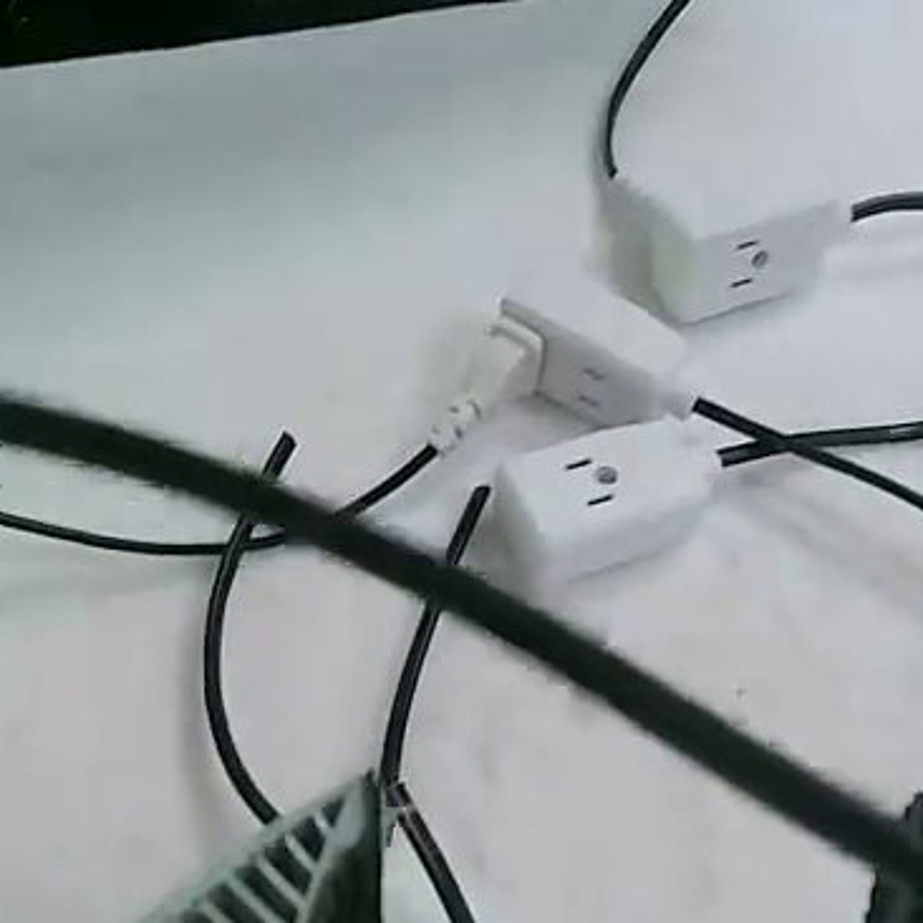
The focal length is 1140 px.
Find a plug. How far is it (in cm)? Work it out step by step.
Pixel: (593, 503)
Edge pixels: (503, 530), (717, 464)
Size in the image = √((717 − 503)² + (530 − 464)²) = 224 px
Actual size ≈ 5.9 cm
Depth = focal length × actual size ÷ size in the image = 1140 × 5.9 ÷ 224 = 30.0 cm
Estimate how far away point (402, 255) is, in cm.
35.2
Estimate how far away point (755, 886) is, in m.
0.250
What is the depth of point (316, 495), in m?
0.306
